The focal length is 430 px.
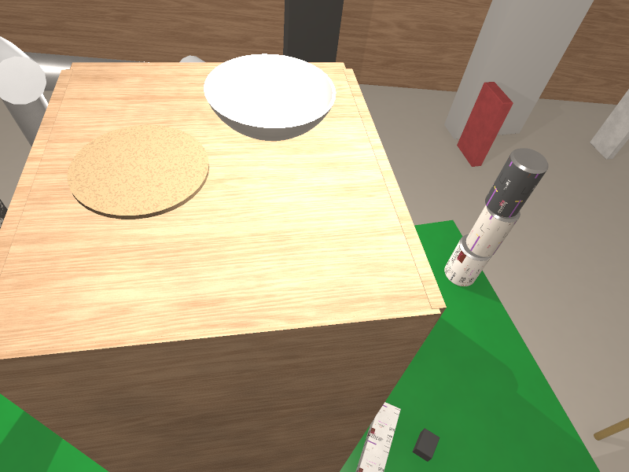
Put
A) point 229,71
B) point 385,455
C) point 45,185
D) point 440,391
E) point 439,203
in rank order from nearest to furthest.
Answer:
point 45,185 → point 229,71 → point 385,455 → point 440,391 → point 439,203

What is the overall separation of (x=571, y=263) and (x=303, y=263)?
2.443 meters

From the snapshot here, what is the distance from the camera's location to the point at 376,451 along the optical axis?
715mm

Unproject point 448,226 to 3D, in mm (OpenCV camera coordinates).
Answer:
(349, -24, 1112)

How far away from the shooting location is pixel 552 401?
2.758 ft

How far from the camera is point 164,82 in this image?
0.407m

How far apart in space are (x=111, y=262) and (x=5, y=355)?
0.075 m

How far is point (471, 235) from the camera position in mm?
905

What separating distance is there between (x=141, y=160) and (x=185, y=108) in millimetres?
78

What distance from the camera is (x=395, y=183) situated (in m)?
0.345

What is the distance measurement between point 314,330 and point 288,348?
0.027 meters

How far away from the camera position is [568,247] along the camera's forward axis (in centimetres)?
237.0

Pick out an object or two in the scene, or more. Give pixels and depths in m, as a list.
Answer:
- coaster [138,171]: 0.323 m
- can [464,265]: 0.940 m
- block [426,444]: 0.744 m

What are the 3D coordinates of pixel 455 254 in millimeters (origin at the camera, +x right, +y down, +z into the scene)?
(315, 41, 954)

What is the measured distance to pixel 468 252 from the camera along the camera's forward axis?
36.16 inches

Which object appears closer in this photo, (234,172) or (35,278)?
(35,278)

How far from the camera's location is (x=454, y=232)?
1.102 meters

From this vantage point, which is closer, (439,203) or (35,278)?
(35,278)
